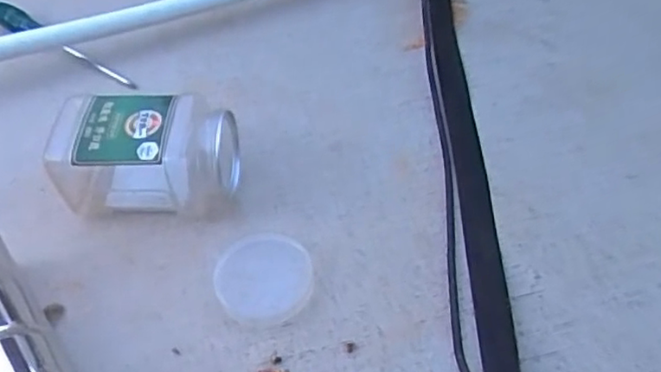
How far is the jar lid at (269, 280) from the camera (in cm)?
53.0
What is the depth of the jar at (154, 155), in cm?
56.0
